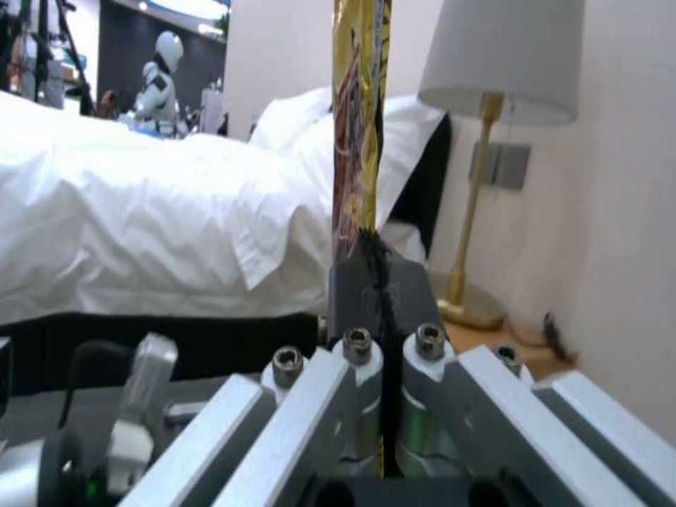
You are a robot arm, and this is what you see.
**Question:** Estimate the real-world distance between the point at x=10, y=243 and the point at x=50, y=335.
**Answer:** 16.9 cm

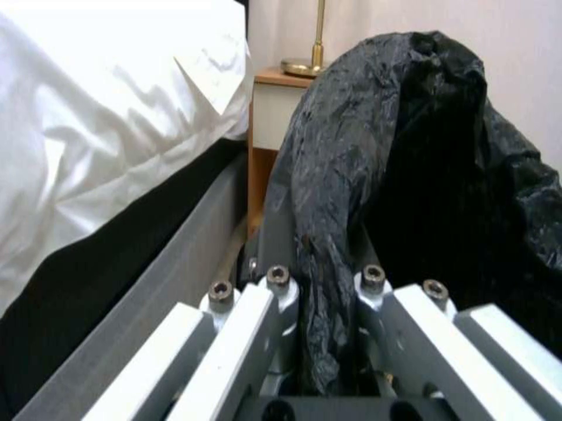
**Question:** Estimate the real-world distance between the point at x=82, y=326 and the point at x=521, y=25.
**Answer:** 133.1 cm

